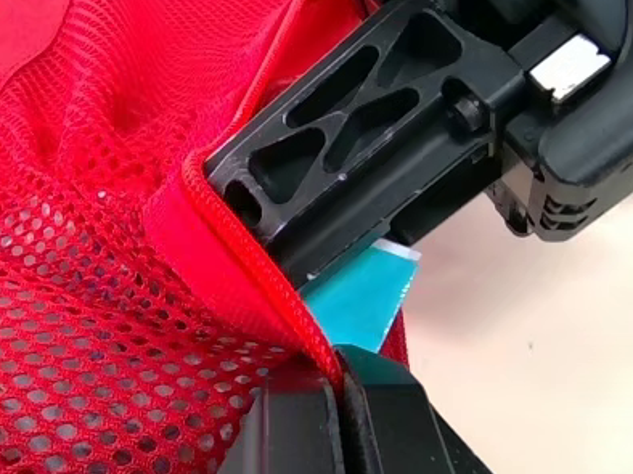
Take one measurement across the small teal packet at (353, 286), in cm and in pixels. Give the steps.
Real span ≈ 1.3 cm
Edges: (328, 274), (399, 310)
Span in the image = √((399 − 328)² + (310 − 274)²) = 80 px
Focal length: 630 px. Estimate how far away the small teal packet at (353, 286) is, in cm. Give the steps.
Depth = focal length × real span ÷ span in the image = 630 × 1.3 ÷ 80 = 10.2 cm
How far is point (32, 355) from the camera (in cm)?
11.2
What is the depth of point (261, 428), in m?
0.071
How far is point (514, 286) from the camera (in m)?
0.169
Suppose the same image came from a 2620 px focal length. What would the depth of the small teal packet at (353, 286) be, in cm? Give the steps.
Depth = focal length × real span ÷ span in the image = 2620 × 1.3 ÷ 80 = 42.6 cm
